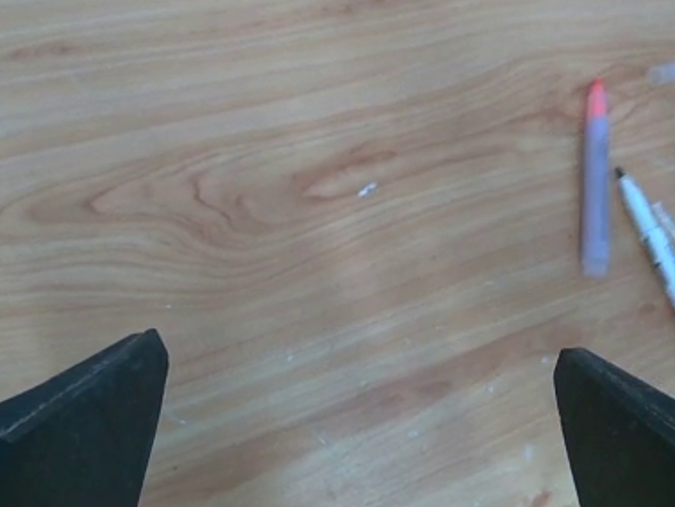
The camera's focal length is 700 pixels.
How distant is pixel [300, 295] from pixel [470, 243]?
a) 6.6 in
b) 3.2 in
b)

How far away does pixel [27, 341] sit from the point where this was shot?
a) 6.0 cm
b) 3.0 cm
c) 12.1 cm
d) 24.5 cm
d)

